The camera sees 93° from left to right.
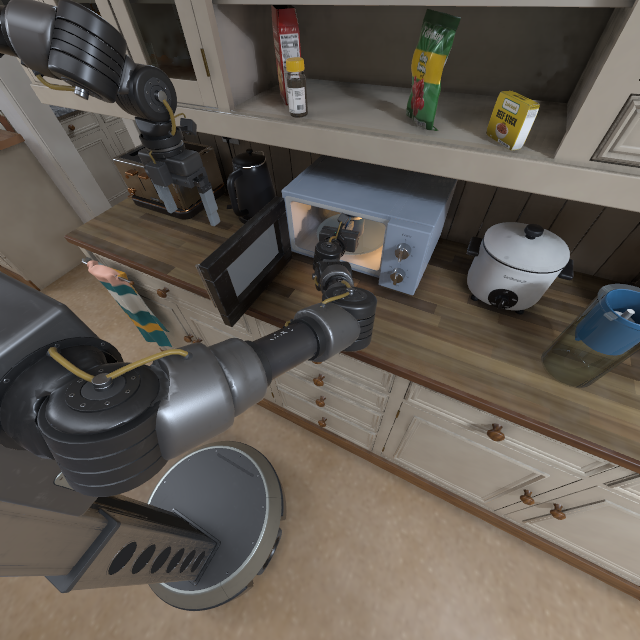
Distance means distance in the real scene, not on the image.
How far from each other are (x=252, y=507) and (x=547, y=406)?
104.1 cm

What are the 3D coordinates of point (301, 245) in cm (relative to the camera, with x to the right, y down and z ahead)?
(-6.3, -25.4, 103.9)

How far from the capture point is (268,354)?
40.3 centimetres

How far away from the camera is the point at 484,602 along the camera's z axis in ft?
3.784

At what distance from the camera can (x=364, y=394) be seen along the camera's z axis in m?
1.023

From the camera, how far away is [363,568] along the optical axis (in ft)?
4.035

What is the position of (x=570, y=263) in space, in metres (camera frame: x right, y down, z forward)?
(0.660, -0.149, 0.802)

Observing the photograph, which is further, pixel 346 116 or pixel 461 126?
pixel 346 116

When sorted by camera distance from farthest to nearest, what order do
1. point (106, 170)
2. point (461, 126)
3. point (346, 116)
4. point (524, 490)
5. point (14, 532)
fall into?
point (106, 170), point (524, 490), point (346, 116), point (461, 126), point (14, 532)

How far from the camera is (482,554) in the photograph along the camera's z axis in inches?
48.95

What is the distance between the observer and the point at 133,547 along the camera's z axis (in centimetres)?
66.1

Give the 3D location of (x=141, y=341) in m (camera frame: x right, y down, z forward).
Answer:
(-1.172, 0.141, 1.999)

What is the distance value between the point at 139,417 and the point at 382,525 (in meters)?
1.383

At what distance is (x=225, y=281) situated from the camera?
76.1 centimetres

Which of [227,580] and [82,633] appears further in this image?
[82,633]

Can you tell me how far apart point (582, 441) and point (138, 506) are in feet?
3.667

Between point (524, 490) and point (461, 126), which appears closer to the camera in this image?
point (461, 126)

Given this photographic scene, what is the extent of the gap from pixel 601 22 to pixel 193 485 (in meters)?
1.754

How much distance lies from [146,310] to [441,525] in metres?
1.586

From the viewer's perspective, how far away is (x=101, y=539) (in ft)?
1.877

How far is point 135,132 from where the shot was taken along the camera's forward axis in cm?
143.1

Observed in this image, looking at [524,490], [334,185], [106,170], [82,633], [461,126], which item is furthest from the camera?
[106,170]

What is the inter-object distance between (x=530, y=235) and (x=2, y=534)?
1.141 meters
